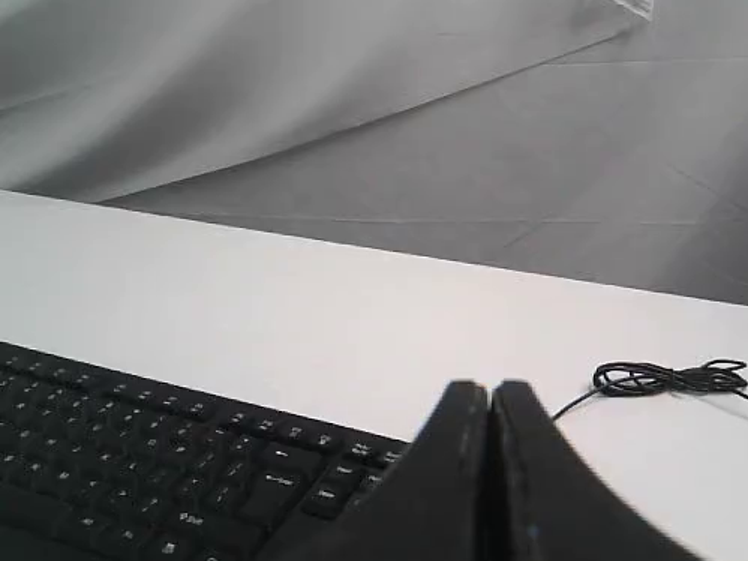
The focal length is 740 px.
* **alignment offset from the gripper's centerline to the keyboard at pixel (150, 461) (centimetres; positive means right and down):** [-17.7, 16.7]
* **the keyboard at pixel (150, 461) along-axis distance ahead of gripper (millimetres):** 243
